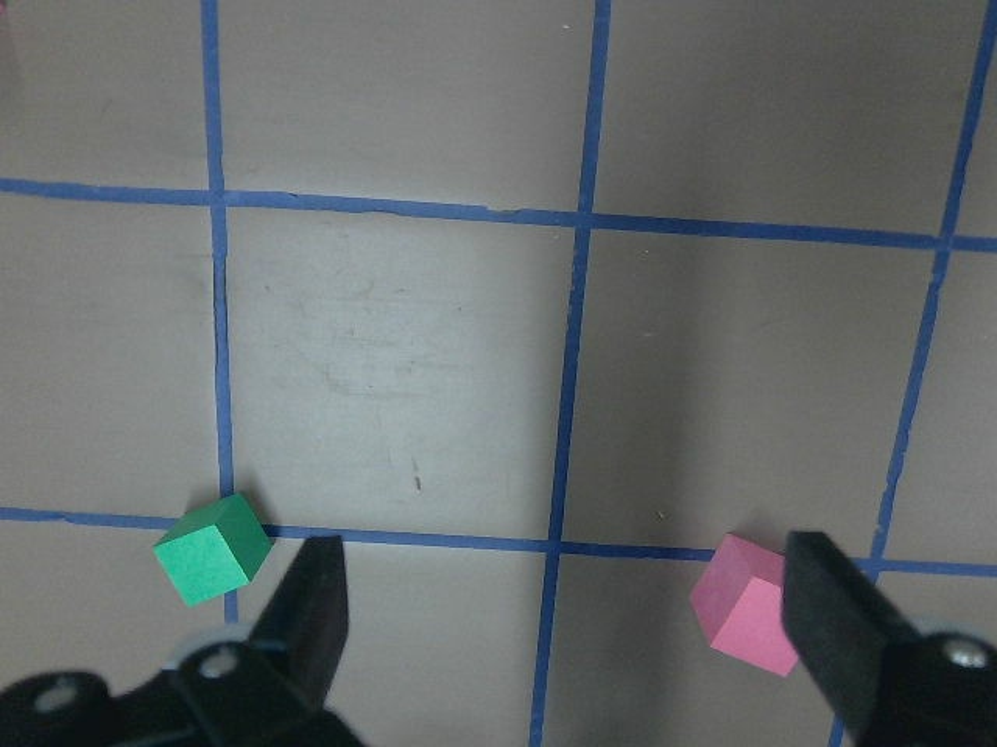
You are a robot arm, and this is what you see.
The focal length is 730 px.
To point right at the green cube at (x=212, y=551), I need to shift 21.8 cm left and 14.7 cm down.
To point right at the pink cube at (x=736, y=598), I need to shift 13.1 cm right and 17.6 cm down.
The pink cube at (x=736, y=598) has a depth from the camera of 48.3 cm.
